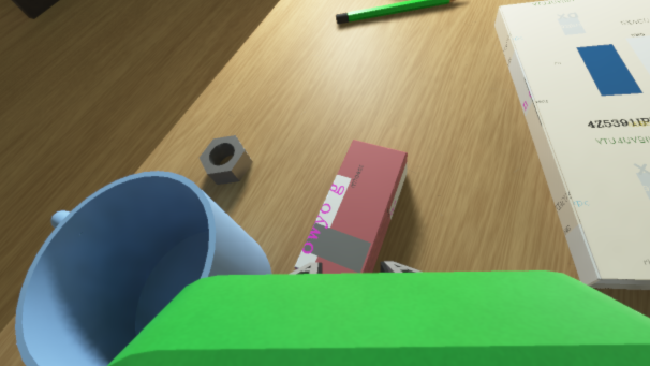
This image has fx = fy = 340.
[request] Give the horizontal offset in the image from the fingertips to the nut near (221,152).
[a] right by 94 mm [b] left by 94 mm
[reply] [b] left by 94 mm
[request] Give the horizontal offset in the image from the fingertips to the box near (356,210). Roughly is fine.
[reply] Right by 7 mm
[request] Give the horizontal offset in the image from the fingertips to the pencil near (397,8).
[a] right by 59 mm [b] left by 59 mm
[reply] [a] right by 59 mm
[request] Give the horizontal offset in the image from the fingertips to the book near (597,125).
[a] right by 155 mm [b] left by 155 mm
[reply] [a] right by 155 mm
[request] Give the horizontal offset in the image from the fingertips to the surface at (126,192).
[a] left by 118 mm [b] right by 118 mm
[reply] [a] left by 118 mm
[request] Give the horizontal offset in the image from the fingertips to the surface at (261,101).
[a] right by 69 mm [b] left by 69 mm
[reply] [b] left by 69 mm
